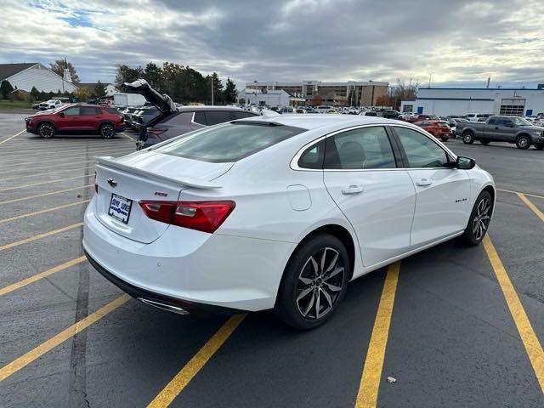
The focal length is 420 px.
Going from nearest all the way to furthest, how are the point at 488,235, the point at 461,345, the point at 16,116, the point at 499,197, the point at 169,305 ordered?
the point at 169,305 → the point at 461,345 → the point at 488,235 → the point at 499,197 → the point at 16,116

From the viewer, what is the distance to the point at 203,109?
952cm

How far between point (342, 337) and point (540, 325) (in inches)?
66.2

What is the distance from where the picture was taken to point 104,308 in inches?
143

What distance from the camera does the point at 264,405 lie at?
2521 mm

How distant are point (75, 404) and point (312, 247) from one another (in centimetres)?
179

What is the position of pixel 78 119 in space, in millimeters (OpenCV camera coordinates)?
(-9219, -4032, 20109)

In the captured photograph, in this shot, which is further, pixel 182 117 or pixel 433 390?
pixel 182 117

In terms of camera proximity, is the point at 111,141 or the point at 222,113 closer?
the point at 222,113

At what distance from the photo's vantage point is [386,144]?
4.00 meters

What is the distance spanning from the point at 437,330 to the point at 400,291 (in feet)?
2.29

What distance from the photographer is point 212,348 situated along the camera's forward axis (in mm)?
3105

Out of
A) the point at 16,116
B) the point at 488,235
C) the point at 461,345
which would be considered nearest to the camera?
the point at 461,345

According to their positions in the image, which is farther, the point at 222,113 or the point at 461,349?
the point at 222,113

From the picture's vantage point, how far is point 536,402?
8.46 feet

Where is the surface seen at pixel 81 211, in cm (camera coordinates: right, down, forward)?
(-305, 12, 674)

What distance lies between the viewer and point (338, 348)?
3115 mm

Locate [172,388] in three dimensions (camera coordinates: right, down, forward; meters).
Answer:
(-0.62, 1.16, 2.65)

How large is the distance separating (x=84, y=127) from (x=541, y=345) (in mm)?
20878

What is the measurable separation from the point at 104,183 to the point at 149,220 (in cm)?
81

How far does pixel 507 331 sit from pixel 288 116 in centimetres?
264

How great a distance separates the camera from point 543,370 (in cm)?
289

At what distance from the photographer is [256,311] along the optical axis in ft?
9.52
